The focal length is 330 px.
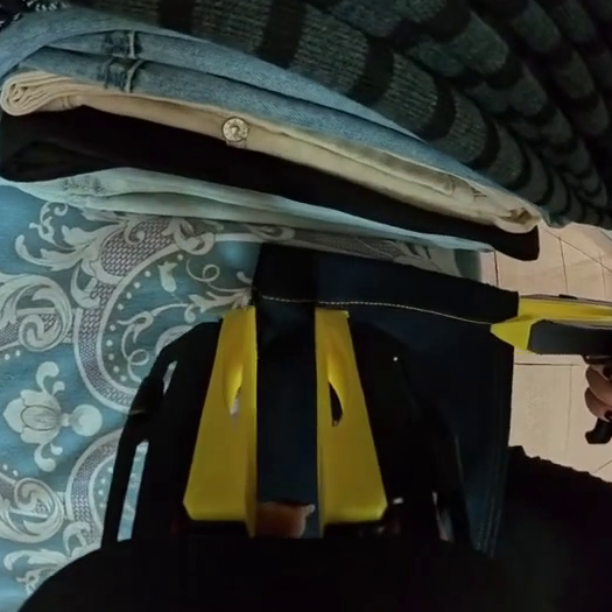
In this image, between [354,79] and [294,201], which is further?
[294,201]

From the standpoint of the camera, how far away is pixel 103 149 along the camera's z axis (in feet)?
0.55

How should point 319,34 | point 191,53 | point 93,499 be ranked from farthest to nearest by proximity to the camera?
1. point 93,499
2. point 191,53
3. point 319,34

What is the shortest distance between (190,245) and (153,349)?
8.6 centimetres

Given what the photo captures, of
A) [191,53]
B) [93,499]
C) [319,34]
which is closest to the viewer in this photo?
[319,34]

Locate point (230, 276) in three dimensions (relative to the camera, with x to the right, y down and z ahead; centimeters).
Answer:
(-6.0, -2.3, 25.3)

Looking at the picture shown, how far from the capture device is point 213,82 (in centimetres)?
13.9

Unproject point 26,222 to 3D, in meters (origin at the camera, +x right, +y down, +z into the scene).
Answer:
(-0.224, -0.072, 0.200)

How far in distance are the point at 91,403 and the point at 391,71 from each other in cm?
26.2

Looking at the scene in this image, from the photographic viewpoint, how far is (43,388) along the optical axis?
0.19 meters

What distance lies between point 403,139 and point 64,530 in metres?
0.35

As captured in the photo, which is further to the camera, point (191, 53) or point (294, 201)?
point (294, 201)

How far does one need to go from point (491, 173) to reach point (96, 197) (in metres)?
0.27

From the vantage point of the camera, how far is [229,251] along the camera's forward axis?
256 millimetres

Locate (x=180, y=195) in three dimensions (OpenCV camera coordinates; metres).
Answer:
(-0.099, -0.089, 0.239)

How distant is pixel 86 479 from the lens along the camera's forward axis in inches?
7.22

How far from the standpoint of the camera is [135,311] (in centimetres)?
22.2

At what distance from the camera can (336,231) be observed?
0.928 ft

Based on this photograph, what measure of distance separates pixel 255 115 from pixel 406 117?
0.09 meters

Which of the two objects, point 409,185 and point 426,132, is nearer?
point 426,132

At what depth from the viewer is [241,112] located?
16.1cm

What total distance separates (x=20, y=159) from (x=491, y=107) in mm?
269

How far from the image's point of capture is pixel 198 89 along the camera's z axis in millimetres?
141
